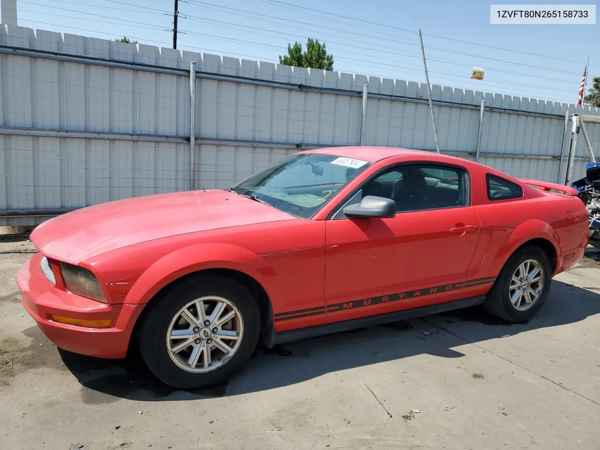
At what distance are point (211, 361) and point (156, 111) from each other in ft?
17.4

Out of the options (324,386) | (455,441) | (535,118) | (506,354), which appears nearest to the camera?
(455,441)

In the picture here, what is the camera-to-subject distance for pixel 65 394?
3064 millimetres

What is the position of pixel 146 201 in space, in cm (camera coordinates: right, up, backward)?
(-126, 19, -402)

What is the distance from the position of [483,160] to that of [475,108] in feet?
3.93

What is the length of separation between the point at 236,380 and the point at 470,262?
2.18m

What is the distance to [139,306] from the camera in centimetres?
288

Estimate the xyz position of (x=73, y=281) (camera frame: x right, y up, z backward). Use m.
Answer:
(-1.37, -0.34, -2.98)

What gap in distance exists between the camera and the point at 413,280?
3861mm

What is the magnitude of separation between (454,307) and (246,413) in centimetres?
212

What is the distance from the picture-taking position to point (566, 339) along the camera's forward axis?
4398mm

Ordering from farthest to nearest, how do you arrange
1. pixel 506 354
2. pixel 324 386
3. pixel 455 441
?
1. pixel 506 354
2. pixel 324 386
3. pixel 455 441

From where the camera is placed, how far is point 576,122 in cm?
941

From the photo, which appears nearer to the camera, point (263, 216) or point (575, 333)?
point (263, 216)

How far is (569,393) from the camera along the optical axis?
11.2 feet

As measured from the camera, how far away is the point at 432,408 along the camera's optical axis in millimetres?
3131

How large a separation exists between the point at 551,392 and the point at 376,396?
1267 millimetres

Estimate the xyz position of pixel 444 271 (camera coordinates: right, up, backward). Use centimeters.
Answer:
(118, -38, -402)

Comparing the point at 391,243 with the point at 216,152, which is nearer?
the point at 391,243

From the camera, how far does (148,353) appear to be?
2.97 m

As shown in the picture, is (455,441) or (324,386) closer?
(455,441)

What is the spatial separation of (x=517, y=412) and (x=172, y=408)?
2.17 meters

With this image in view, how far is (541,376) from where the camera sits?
3.66m
